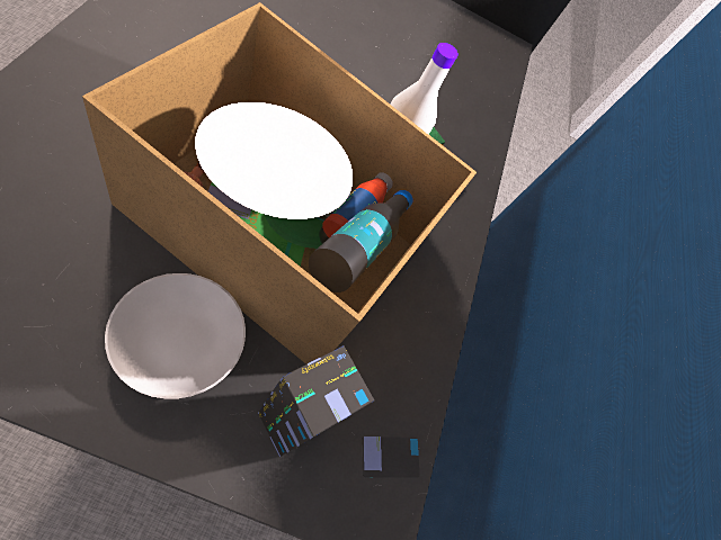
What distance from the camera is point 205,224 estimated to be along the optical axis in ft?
1.868

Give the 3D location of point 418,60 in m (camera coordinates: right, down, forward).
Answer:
(0.135, -0.487, 1.092)

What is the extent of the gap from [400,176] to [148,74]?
0.378m

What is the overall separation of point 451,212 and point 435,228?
0.059 m

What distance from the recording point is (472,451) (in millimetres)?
1223

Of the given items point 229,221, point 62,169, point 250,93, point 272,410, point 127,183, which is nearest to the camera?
point 229,221

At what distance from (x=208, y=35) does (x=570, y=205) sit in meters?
1.061

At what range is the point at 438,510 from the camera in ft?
4.113

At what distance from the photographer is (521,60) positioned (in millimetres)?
1220

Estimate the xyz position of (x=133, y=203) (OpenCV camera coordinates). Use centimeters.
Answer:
(-31.8, -9.4, 65.9)

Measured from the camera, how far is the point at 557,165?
5.030 ft

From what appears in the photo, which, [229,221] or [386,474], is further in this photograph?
[386,474]

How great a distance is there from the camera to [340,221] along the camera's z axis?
2.153ft

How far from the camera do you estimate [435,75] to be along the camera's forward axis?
0.655 metres

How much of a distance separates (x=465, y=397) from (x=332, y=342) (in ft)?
3.060

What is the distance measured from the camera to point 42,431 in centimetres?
56.4

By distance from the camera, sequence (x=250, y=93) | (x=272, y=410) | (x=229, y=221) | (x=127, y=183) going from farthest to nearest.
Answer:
(x=250, y=93) > (x=127, y=183) > (x=272, y=410) > (x=229, y=221)

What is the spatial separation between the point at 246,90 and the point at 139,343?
17.94 inches

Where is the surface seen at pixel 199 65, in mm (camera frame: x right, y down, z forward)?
(-224, -285, 657)

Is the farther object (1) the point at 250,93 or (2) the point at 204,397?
(1) the point at 250,93

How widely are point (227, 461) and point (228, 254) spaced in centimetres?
26.9

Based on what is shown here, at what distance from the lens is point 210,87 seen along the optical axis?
2.337 ft
